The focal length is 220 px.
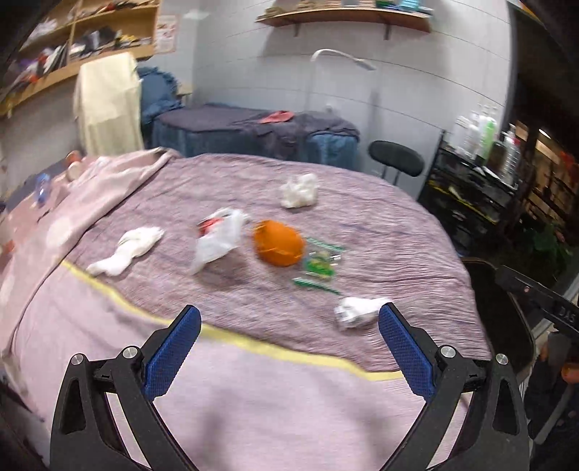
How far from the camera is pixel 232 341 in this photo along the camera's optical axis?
175 millimetres

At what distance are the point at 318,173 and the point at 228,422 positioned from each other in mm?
450

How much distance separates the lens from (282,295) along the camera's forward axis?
0.793ft

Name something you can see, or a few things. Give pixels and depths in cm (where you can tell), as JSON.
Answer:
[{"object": "bed cover", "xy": [253, 398], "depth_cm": 13.7}, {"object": "long white wad", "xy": [125, 251], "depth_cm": 24.7}, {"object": "black wire cart", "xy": [470, 195]}, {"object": "green wrapper", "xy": [318, 266], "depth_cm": 30.0}, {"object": "clear plastic bag", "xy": [219, 240]}, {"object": "crumpled white tissue", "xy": [356, 311], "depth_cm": 21.3}]

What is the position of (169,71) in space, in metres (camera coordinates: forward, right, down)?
(1.729, -1.417, -2.007)

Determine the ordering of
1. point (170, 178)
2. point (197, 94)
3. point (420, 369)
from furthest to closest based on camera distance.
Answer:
point (197, 94)
point (170, 178)
point (420, 369)

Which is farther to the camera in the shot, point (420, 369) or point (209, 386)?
point (209, 386)

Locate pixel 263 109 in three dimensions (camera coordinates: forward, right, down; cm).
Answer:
(160.4, -22.5, -111.4)

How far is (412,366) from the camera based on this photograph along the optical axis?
0.224 feet

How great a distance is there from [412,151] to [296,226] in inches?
36.66

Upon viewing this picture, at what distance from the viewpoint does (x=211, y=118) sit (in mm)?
1165

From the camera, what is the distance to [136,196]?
0.401 meters

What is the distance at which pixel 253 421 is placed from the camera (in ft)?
0.399

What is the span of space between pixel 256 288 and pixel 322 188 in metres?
0.250

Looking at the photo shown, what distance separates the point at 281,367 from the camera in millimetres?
162

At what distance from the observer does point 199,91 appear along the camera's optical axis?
6.735 feet

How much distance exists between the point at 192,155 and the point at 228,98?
108.1 cm

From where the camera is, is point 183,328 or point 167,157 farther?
point 167,157
